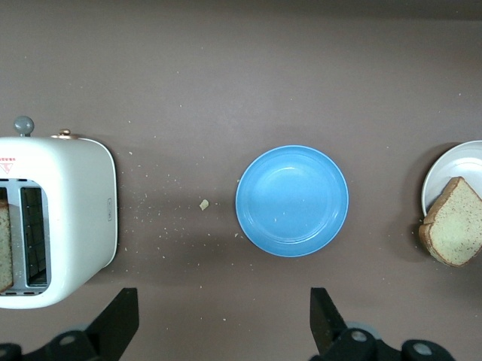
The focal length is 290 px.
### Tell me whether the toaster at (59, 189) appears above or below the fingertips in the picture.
above

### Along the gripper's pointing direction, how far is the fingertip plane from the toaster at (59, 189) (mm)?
197mm

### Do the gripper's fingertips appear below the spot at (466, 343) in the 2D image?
no

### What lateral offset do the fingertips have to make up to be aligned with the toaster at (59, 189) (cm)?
21.7cm left

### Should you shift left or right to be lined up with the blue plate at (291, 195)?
right

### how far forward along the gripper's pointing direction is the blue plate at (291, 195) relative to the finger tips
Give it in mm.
362mm

